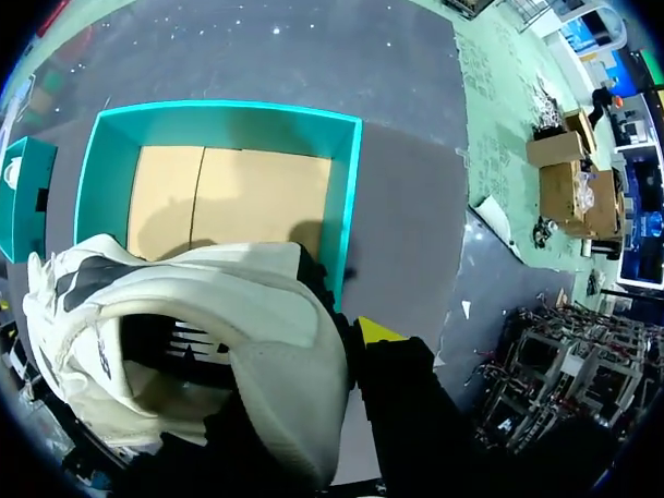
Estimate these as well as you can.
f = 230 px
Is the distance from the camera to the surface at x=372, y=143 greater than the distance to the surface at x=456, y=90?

No.

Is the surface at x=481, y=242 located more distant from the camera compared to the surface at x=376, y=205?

Yes.

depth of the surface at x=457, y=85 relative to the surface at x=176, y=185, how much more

859 millimetres.

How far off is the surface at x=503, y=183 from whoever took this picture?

1316 millimetres.

